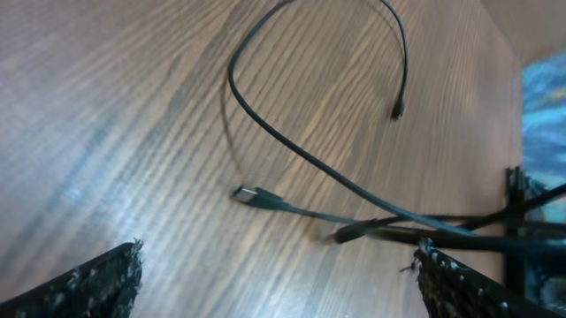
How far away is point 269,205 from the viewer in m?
0.23

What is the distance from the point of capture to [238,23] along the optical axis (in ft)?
0.84

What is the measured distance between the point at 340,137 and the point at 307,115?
0.145 feet

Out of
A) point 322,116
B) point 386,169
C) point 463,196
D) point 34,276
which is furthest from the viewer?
point 463,196

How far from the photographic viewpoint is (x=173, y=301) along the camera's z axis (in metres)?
0.17

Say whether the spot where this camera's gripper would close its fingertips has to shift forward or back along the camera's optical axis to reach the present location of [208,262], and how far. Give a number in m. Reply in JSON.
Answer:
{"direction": "forward", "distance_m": 0.095}

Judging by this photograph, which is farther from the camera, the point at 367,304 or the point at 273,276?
the point at 367,304

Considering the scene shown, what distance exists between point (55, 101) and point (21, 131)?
0.02m

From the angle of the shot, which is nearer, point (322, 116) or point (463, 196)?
point (322, 116)

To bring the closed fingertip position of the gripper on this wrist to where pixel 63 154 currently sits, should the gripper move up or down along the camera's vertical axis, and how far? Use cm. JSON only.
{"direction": "up", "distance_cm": 3.7}

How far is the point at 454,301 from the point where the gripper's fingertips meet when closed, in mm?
51

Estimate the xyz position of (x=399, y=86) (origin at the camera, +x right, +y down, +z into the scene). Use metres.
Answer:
(0.151, -0.096, 0.376)

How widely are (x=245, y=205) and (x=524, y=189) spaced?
0.50 meters

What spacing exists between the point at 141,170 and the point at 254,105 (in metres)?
0.10

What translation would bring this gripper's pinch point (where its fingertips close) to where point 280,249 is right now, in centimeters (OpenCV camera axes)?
(-0.2, 3.6, 12.7)

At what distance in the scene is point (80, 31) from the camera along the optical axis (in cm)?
18.3

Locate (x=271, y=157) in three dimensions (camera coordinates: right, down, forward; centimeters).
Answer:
(-1.0, -0.1, 24.0)

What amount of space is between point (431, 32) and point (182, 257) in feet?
1.66

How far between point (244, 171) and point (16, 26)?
0.532 ft

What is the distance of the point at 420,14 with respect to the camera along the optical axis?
46.9cm

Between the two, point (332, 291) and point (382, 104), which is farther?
point (382, 104)

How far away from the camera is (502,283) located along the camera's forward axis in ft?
1.30

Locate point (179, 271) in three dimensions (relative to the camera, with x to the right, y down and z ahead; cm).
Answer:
(-6.6, 7.1, 18.0)

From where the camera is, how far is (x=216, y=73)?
0.23 metres

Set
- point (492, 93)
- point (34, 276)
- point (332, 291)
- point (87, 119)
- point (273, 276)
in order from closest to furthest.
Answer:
point (34, 276) < point (87, 119) < point (273, 276) < point (332, 291) < point (492, 93)

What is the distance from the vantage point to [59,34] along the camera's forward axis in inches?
6.94

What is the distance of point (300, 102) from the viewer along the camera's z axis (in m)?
0.27
